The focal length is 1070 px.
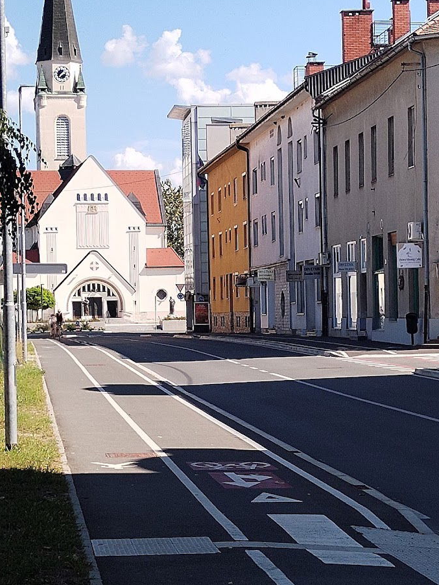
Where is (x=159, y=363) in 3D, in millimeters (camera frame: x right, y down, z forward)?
(-1906, 2269, 34181)

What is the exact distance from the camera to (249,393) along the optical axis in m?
22.1

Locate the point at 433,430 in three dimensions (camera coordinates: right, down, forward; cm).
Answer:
(306, 197, 1532)

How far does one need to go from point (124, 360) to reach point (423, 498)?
89.4ft

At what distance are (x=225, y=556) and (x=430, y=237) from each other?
30.7 m

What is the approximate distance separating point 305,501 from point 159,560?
114 inches

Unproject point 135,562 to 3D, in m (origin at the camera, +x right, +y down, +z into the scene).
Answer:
(-0.59, 1.89, 7.50)

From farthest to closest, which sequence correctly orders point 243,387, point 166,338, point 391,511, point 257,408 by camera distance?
point 166,338, point 243,387, point 257,408, point 391,511

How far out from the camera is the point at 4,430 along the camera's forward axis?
1486 centimetres

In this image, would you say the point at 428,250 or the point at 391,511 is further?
the point at 428,250

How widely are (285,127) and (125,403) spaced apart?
1560 inches

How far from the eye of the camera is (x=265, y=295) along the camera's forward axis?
208ft

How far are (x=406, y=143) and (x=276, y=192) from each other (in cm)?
2119

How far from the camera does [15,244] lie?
144 ft

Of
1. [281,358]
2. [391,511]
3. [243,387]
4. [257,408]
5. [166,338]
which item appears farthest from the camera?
[166,338]

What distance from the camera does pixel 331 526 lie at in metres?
8.92

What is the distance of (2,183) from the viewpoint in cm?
1038

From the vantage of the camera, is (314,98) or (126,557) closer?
(126,557)

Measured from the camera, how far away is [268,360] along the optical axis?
111 feet

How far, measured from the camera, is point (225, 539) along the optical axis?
8295 mm

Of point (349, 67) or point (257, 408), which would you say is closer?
point (257, 408)

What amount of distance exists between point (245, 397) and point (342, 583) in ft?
47.4

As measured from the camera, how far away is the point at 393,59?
3984 cm
